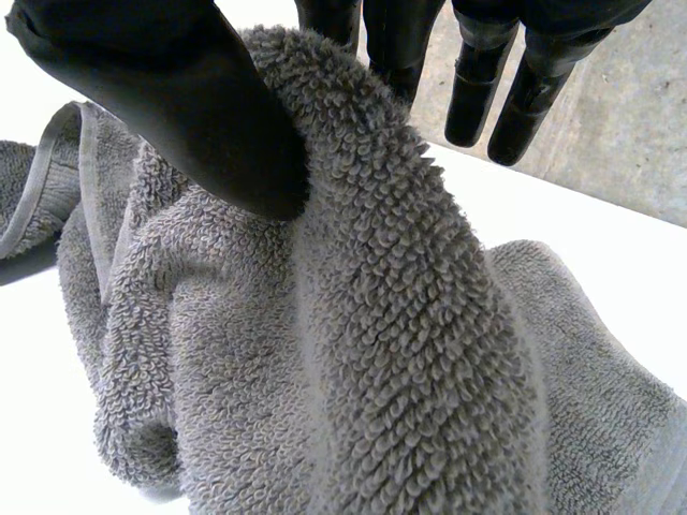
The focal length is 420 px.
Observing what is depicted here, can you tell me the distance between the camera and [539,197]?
0.55 meters

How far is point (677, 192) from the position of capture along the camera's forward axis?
51.4 centimetres

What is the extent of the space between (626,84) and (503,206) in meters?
0.23

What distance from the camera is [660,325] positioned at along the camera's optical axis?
0.36 metres

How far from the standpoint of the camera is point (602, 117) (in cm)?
55.2

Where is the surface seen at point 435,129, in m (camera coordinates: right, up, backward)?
(0.166, 0.217, -0.735)

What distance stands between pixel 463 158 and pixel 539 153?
10.9 cm

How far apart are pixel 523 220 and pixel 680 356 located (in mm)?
198

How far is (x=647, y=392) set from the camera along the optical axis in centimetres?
19.7

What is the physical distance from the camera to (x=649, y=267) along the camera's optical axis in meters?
0.43

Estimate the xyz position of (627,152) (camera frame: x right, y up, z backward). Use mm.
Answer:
(372, 131, -542)

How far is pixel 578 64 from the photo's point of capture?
558 millimetres

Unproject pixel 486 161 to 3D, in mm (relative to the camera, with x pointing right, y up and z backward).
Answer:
(228, 144, -656)

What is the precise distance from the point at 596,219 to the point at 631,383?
37.4cm

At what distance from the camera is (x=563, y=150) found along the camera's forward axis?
23.51 inches

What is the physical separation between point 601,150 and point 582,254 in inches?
8.22

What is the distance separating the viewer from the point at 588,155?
0.57 meters

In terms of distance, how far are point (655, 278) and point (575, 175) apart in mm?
220
